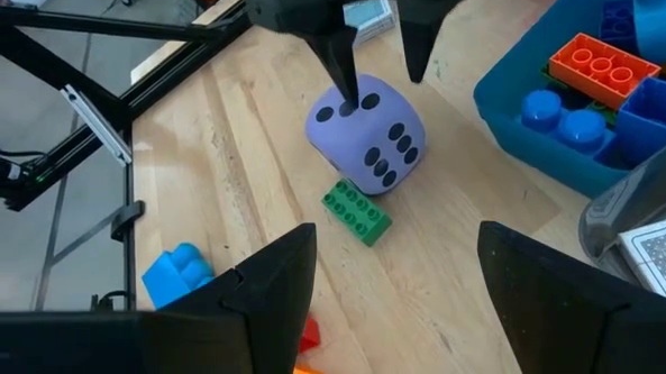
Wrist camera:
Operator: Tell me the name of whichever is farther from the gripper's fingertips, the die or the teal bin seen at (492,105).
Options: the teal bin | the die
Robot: the teal bin
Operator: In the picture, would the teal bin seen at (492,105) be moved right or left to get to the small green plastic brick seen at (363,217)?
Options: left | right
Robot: left
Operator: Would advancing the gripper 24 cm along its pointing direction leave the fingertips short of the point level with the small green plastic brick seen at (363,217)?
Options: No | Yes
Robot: No
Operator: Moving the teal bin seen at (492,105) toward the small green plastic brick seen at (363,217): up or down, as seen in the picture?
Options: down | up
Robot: down
